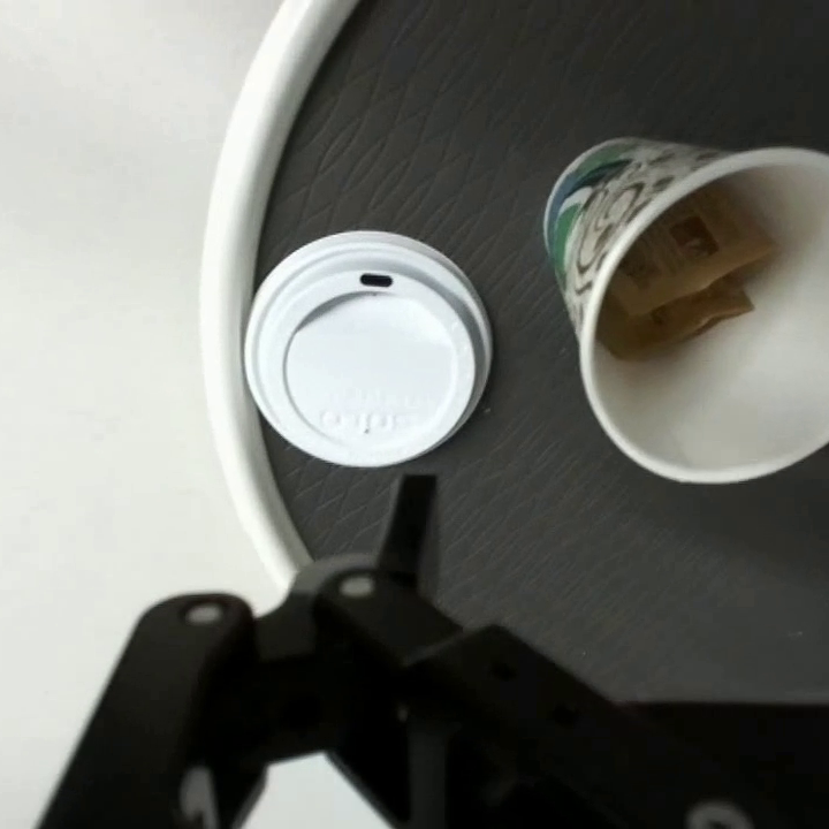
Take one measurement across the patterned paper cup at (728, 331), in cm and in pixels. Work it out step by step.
True span: about 8.7 cm
Opposite edges: (728, 152), (728, 481)
Span in pixels = 481 - 152 = 329 px
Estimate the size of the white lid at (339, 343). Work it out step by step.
True span: about 8.9 cm
Opposite edges: (249, 324), (487, 375)
Span in pixels = sqrt((487 - 249)^2 + (375 - 324)^2) = 243 px
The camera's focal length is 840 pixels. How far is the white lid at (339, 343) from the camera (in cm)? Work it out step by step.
Distance = focal length * true span / span in pixels = 840 * 8.9 / 243 = 30.8 cm
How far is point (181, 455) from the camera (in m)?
0.350
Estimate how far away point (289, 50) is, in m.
0.272
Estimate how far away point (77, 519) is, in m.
0.356
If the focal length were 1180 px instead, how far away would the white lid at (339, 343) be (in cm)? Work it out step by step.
Distance = focal length * true span / span in pixels = 1180 * 8.9 / 243 = 43.2 cm
